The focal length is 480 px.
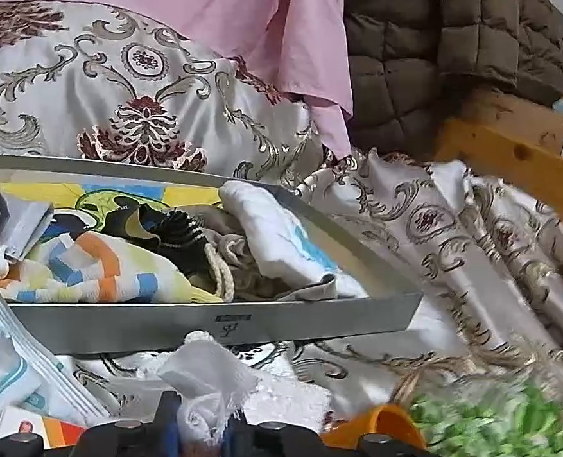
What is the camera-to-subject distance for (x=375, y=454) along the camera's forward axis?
8.7 centimetres

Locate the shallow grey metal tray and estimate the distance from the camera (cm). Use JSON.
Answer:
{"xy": [323, 320], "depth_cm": 32.7}

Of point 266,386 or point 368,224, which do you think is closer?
point 266,386

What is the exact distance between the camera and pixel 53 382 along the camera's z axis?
0.533 ft

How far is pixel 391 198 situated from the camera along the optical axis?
2.200 feet

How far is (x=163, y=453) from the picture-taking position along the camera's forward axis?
0.090 m

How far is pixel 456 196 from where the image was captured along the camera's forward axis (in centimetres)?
61.8

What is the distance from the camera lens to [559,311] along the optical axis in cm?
40.8

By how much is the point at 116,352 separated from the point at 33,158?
251mm

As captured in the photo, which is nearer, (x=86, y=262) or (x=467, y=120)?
(x=86, y=262)

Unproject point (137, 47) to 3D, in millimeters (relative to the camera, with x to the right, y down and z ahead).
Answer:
(-183, -247, 594)

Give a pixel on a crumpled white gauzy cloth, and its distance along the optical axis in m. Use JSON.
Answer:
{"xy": [209, 384], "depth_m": 0.143}

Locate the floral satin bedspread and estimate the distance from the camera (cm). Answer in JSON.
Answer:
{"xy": [79, 86], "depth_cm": 49.2}

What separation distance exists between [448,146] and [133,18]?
0.552 metres

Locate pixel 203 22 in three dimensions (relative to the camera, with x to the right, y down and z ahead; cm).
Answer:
(-14.8, -44.2, 94.8)

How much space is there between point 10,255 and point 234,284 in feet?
0.465

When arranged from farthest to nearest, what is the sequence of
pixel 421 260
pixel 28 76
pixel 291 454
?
pixel 421 260, pixel 28 76, pixel 291 454

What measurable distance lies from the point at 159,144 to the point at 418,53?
1.754 ft

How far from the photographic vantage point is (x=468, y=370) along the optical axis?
33.5cm

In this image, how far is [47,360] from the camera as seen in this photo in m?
0.175
